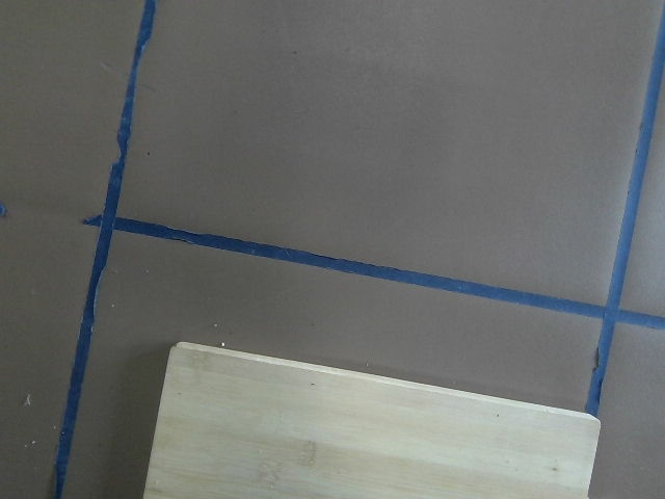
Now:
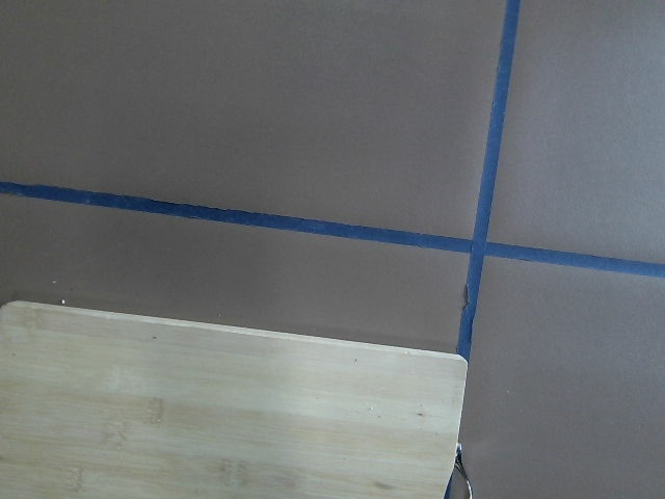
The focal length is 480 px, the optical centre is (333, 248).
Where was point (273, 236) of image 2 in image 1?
[422, 293]
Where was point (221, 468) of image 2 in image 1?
out of view
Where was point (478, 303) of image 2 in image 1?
[608, 365]
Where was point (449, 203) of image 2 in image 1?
[586, 271]
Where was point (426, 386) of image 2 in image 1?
[561, 443]
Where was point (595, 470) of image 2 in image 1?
out of view
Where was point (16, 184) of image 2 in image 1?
[187, 232]
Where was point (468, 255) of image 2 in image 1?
[600, 320]
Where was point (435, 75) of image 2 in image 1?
[579, 152]
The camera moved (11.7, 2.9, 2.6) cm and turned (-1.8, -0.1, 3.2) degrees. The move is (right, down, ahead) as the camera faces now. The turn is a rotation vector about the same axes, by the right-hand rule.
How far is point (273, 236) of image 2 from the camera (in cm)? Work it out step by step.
Match in image 1: (422, 293)
Lens distortion: small
Without the rotation = (422, 293) rotated by (1.8, 0.1, -3.2) degrees = (425, 273)
Parallax in x = 425 - 273 = 152 px
Pixels from centre = 425 - 333 = 92 px
Depth = (focal length × move right - pixels from centre × move ahead) / parallax = (480 × 11.7 - 92 × 2.6) / 152 = (5616 - 239.2) / 152 = 5376.8 / 152 = 35.4 cm
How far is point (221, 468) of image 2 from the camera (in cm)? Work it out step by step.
Match in image 1: out of view, so can't triangulate
Depth by eye ≈ 34.6 cm
